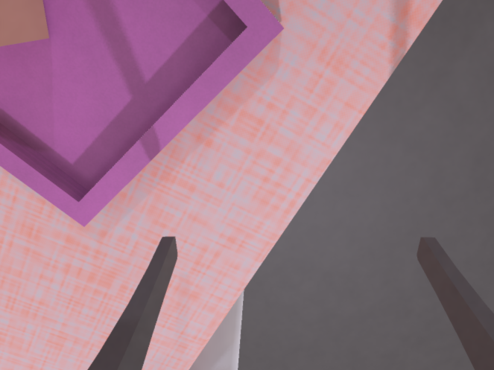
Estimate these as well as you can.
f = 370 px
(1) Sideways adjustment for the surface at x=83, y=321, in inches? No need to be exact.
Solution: 4 inches left, more or less.
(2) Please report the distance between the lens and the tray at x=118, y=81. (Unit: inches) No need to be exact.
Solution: Somewhere near 5 inches.
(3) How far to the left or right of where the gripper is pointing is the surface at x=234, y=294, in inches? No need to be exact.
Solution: 1 inch left.
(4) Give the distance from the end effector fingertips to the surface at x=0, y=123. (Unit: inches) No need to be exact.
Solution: 5 inches.
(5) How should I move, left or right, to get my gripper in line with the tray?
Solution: Left, that's it.
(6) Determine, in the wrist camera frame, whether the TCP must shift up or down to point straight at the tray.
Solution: Up, in its own frame.
